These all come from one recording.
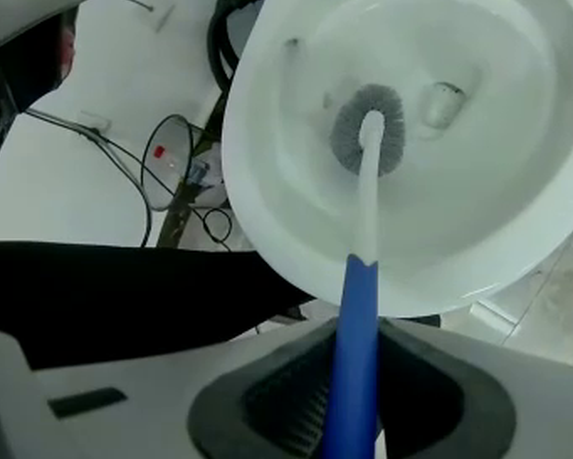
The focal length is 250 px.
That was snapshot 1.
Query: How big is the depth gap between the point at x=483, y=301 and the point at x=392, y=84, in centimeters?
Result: The point at x=483, y=301 sits 11.3cm further back.
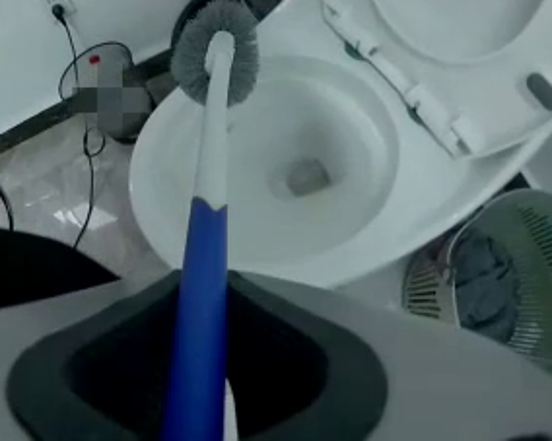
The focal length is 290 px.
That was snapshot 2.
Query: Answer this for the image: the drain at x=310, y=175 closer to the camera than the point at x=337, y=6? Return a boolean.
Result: false
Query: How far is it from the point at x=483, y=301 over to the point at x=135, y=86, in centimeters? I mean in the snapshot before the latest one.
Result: Straight line: 101.3cm.
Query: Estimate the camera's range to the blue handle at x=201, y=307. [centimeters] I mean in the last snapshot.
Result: Its depth is about 10.0cm.
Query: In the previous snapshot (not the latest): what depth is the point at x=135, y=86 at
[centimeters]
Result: About 61.5cm from the camera.
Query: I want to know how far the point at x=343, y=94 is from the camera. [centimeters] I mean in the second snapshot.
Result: About 47.1cm from the camera.
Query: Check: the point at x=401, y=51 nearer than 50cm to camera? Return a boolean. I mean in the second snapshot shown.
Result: true
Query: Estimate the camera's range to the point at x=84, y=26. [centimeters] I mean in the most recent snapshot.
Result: 61.5cm.
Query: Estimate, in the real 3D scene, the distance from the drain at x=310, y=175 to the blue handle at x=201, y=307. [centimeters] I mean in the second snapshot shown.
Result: Close to 56.8cm.
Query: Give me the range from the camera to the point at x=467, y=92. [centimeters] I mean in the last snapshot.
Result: Roughly 29.8cm from the viewpoint.
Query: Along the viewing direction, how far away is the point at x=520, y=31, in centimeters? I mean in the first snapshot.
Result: 14.5cm.
